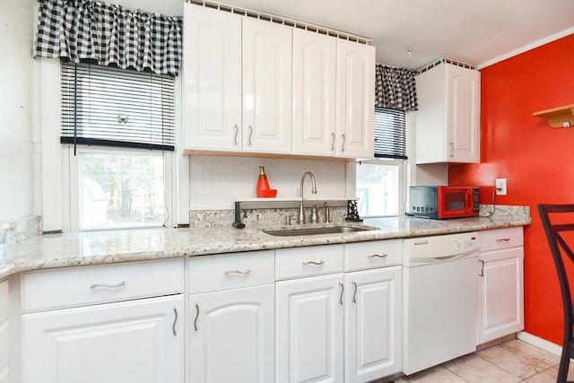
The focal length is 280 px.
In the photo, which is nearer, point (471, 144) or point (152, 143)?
point (152, 143)

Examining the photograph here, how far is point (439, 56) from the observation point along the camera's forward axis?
2.32 meters

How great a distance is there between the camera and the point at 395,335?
1.64m

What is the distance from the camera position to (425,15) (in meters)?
1.75

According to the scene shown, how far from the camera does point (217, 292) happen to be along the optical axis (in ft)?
4.10

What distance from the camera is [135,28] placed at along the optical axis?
1679 millimetres

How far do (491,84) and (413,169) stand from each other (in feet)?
3.05

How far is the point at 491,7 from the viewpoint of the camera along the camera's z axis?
5.50 ft

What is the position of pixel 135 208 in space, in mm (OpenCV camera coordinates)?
(-970, 109, 1805)

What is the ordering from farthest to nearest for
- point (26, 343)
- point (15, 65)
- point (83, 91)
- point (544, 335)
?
point (544, 335)
point (83, 91)
point (15, 65)
point (26, 343)

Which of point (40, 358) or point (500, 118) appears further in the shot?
point (500, 118)

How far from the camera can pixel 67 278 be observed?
105 centimetres

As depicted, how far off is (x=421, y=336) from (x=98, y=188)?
84.6 inches

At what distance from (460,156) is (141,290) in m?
2.47

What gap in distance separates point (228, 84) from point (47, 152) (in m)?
1.07

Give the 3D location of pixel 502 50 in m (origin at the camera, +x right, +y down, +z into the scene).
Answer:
(1.71, -1.11, 2.22)

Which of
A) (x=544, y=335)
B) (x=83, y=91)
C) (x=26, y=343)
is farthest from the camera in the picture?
(x=544, y=335)

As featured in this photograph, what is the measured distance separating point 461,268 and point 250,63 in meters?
1.84

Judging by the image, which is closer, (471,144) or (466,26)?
(466,26)

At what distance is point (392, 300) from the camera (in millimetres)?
1627

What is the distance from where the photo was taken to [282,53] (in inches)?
67.9

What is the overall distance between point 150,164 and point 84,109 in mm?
462

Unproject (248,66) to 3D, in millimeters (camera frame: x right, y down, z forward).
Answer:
(-223, -730, 1646)
